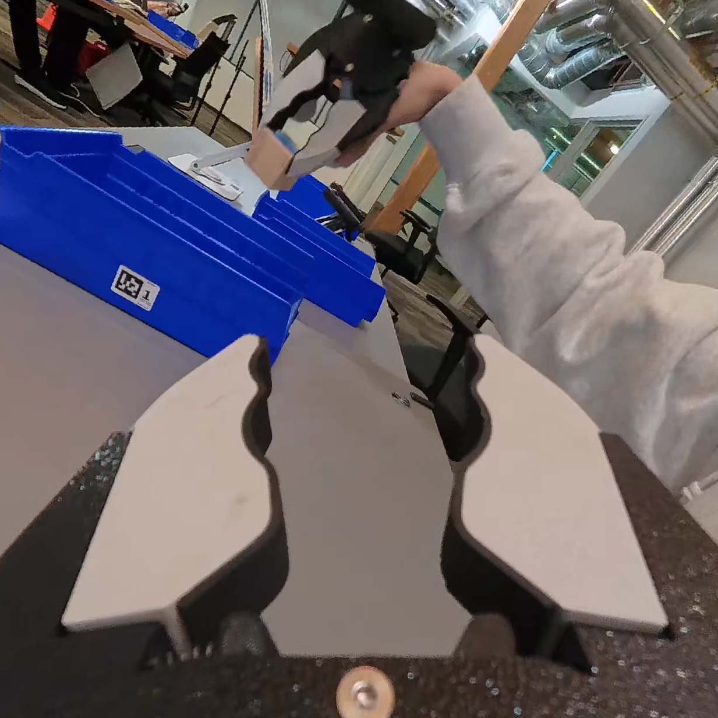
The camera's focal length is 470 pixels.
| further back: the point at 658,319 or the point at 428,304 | point at 428,304 |
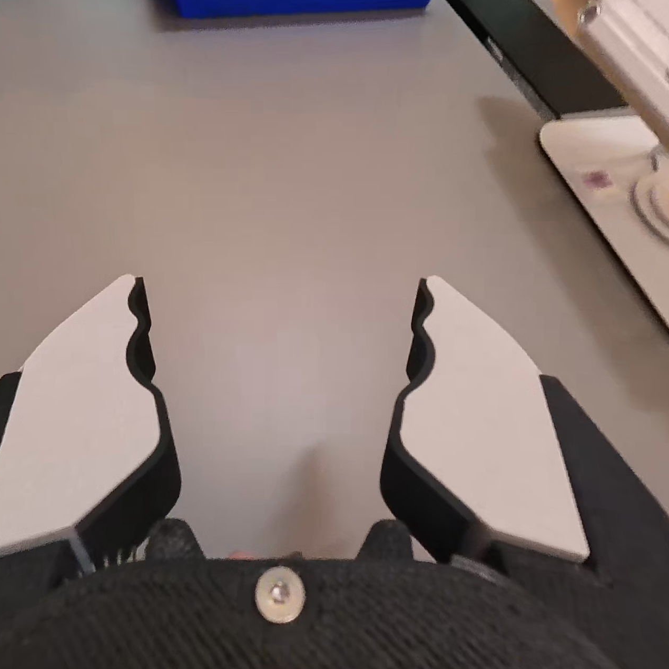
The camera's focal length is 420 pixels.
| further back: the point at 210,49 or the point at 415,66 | point at 415,66 |
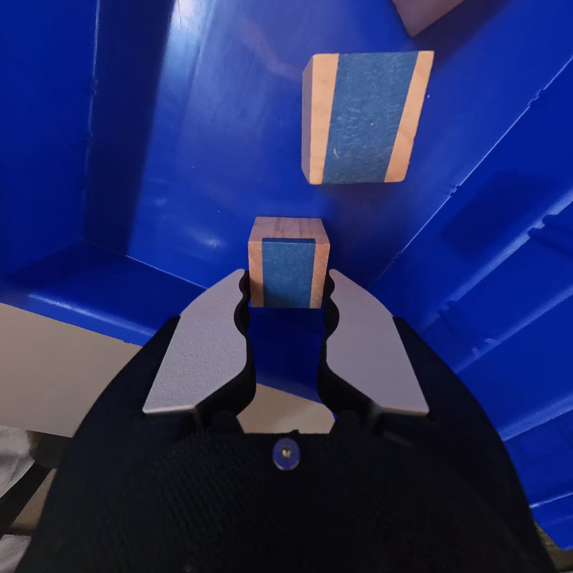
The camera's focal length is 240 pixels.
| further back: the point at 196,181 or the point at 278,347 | point at 278,347 |
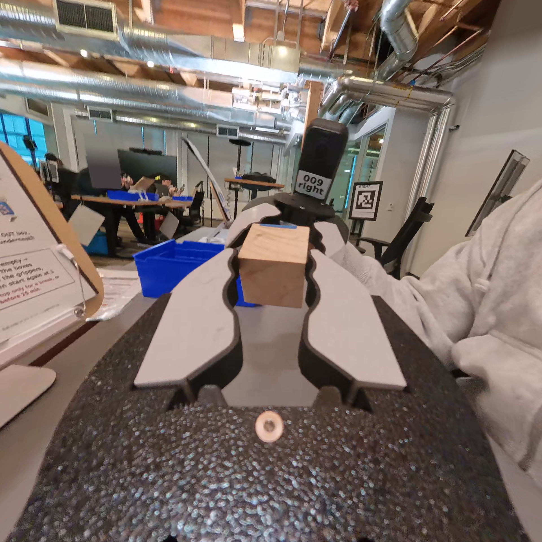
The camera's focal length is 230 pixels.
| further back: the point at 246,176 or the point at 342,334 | point at 246,176 |
